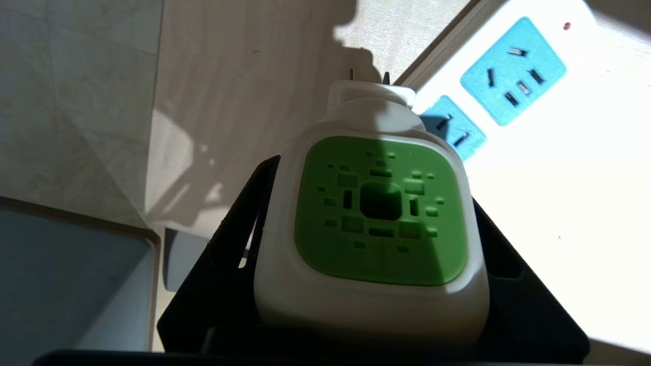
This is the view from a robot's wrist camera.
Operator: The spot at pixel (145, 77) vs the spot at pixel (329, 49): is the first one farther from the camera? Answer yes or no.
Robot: yes
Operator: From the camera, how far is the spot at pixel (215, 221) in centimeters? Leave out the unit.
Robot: 25.2
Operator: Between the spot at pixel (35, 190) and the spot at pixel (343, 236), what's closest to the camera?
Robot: spot at pixel (343, 236)
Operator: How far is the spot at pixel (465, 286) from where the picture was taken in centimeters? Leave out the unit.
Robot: 7.0
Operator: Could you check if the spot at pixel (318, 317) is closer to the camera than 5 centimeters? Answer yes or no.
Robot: no
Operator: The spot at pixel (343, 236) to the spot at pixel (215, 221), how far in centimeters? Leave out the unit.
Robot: 19.9
